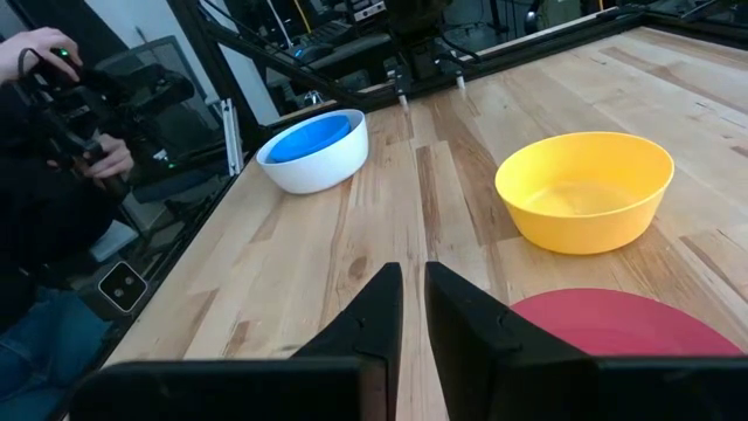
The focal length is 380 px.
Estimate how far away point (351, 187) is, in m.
0.491
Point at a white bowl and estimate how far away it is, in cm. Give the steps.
Position in the image: (312, 173)
Opposite edges: (270, 177), (366, 129)
Apparent size = √((366 - 270)² + (177 - 129)²) = 107 px
Physical size ≈ 14.3 cm
Distance = focal length × physical size / apparent size = 380 × 14.3 / 107 = 50.8 cm
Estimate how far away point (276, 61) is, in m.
0.695
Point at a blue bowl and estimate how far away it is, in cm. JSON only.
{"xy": [305, 135], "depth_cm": 60.9}
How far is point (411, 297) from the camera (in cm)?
30.2
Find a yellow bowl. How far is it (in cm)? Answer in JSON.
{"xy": [582, 181], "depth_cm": 34.0}
